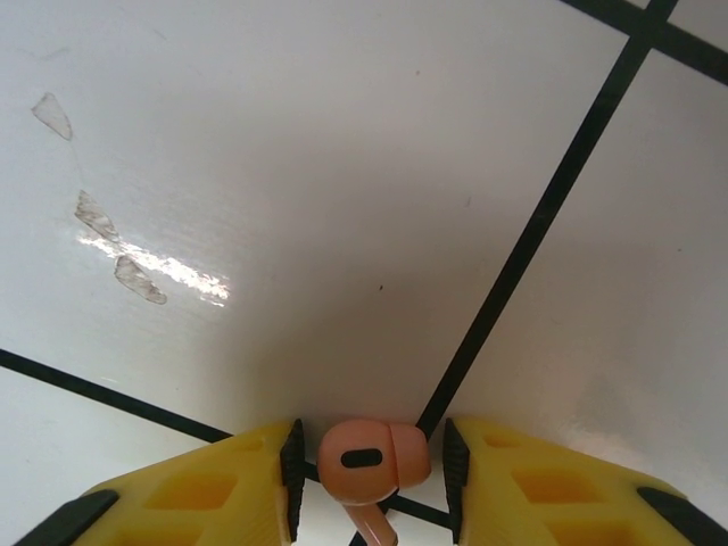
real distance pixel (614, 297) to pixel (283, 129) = 66 mm
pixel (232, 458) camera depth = 73 mm
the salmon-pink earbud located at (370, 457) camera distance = 82 mm
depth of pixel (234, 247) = 81 mm
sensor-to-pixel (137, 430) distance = 94 mm
